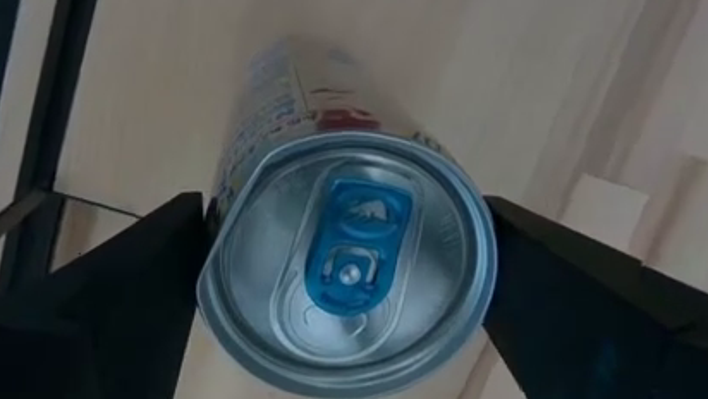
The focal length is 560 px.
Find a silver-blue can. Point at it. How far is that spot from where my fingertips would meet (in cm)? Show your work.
Where the fingertips would meet: at (356, 226), depth ≈ 11.0 cm
Silver-blue can: at (347, 279), depth ≈ 9.4 cm
Ahead = object depth − fingertip depth = 9.4 − 11.0 = -1.6 cm
Right of the fingertips ≈ -0.3 cm
Down from the fingertips ≈ 0.6 cm
Total distance = √(ahead² + right² + down²) = √((-1.6)² + (-0.3)² + 0.6²) = 1.7 cm
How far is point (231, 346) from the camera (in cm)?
9.5
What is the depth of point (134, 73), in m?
0.222
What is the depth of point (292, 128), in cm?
9.6
